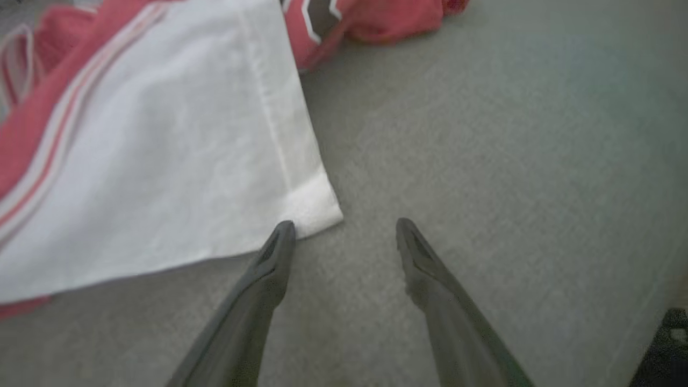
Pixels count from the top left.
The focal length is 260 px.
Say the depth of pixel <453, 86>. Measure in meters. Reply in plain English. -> About 0.154m.
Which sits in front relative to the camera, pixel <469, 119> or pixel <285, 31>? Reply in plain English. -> Looks like pixel <285, 31>.
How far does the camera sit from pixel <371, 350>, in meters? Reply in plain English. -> Pixel <371, 350> sits about 0.088m away.
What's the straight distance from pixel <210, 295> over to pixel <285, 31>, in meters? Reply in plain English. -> Estimated: 0.110m.
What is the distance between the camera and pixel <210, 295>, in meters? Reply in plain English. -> Estimated at 0.095m.
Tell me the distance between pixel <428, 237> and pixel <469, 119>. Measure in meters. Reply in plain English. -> Around 0.076m.
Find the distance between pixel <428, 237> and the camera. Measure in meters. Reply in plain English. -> That's 0.107m.
